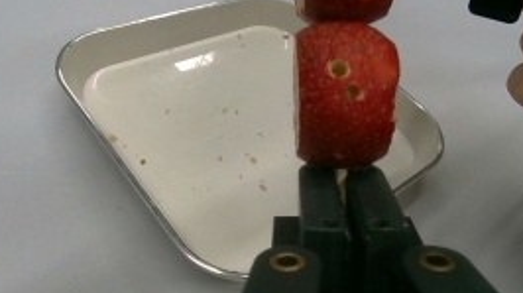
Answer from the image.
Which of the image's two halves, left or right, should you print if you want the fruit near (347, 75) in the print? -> right
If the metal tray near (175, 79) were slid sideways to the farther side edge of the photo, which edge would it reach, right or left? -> right
